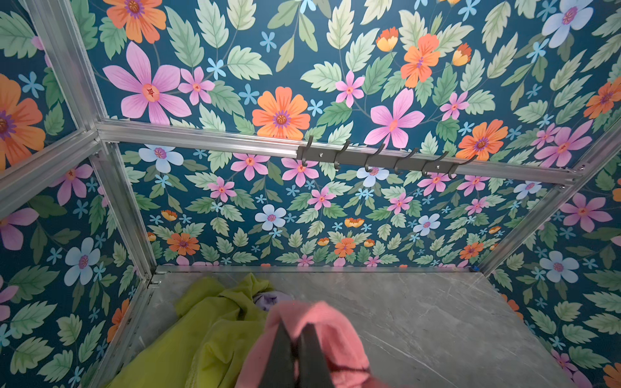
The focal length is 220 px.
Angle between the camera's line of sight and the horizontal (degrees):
34
